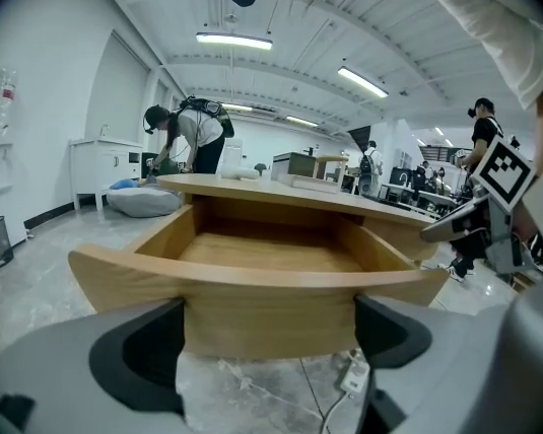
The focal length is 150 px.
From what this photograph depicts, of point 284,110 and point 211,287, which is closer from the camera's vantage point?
point 211,287

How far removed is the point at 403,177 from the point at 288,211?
166.77 inches

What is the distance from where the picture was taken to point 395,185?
311.9cm

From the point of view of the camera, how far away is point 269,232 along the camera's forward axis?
34.9 centimetres

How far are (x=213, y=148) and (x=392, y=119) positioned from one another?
466.4cm

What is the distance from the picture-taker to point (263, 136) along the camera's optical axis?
5424 mm

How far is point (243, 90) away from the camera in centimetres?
386.9

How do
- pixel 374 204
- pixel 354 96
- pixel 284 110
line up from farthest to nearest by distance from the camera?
pixel 284 110, pixel 354 96, pixel 374 204

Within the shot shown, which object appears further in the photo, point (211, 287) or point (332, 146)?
point (332, 146)

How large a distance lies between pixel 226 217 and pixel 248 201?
72 millimetres

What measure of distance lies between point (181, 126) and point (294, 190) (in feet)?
4.893

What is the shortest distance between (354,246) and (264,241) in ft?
0.610

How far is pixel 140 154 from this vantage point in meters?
1.871

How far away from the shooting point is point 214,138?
4.495 feet

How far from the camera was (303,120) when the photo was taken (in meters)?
4.990

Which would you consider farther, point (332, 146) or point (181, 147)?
point (332, 146)

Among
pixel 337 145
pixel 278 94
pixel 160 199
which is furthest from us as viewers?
pixel 337 145

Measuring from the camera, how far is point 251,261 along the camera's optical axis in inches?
9.56

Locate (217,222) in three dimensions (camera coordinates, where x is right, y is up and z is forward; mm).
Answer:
(-129, -13, 356)

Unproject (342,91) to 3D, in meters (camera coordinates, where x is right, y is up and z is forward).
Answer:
(1.759, 3.154, 3.031)

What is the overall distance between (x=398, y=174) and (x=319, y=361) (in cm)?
447.3

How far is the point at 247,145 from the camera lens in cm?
545.9

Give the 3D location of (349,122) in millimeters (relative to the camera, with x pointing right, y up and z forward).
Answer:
(2761, 3404, 4643)
